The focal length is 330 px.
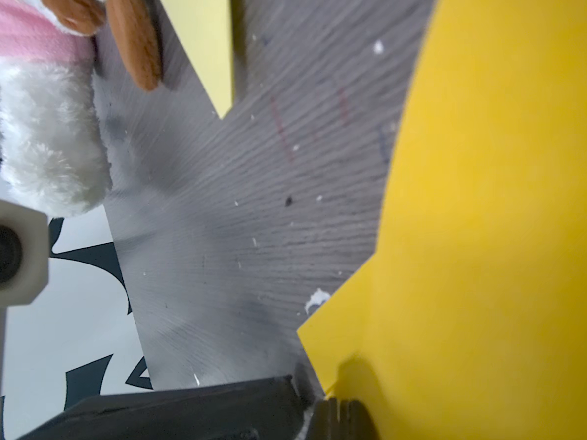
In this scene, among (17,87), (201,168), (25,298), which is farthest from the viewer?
(17,87)

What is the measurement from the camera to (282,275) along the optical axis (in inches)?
4.63

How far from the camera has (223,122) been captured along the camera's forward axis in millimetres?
132

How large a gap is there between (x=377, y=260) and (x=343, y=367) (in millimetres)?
37

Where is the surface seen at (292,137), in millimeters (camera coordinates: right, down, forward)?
(0, -21, 94)

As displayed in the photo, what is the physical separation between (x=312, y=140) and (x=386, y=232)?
0.03m

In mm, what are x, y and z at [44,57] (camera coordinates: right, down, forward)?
(-183, -114, 286)

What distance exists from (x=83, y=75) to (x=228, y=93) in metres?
0.26

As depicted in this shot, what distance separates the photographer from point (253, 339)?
15.4 cm

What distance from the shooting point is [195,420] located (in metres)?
0.10

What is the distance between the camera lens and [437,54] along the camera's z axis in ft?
0.17

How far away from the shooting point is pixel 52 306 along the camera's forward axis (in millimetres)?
572

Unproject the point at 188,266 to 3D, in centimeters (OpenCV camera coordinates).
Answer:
(-6.3, 2.7, 22.0)

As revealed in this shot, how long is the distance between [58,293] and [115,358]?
0.425 ft

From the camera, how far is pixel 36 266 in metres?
0.13

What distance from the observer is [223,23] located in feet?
0.33

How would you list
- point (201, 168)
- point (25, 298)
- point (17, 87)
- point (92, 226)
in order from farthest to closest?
point (92, 226)
point (17, 87)
point (201, 168)
point (25, 298)

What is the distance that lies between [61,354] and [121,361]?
0.267 ft

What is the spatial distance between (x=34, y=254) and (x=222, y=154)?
7.0 cm

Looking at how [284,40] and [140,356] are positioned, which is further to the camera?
[140,356]

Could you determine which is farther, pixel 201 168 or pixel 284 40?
pixel 201 168

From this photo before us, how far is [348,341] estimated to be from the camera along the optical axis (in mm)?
89
